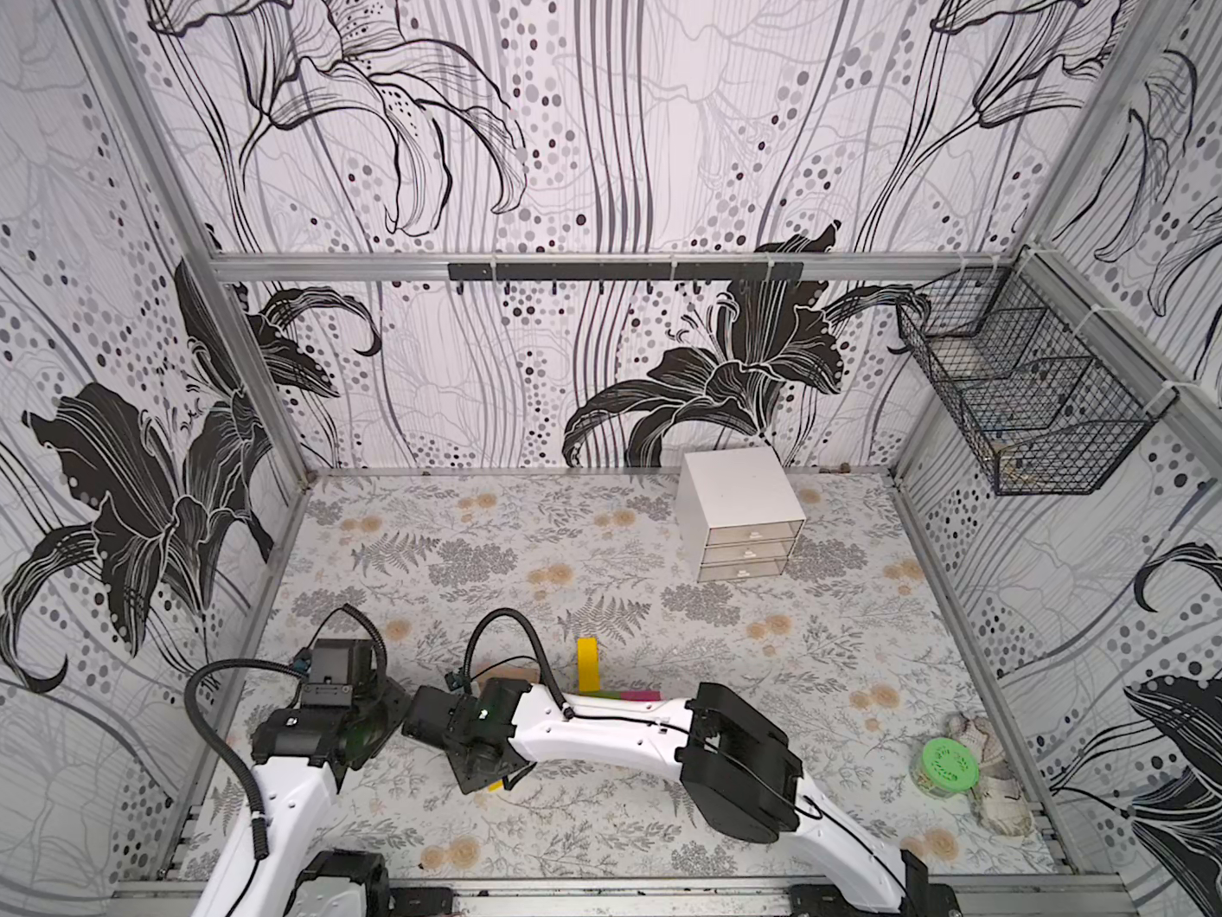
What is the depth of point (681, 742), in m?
0.532
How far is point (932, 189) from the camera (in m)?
0.874
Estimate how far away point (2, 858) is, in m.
0.631
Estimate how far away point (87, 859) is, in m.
0.744
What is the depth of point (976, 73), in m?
0.773
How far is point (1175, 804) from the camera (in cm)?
71.0
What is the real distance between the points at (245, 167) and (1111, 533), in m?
1.221
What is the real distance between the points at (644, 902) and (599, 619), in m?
0.403
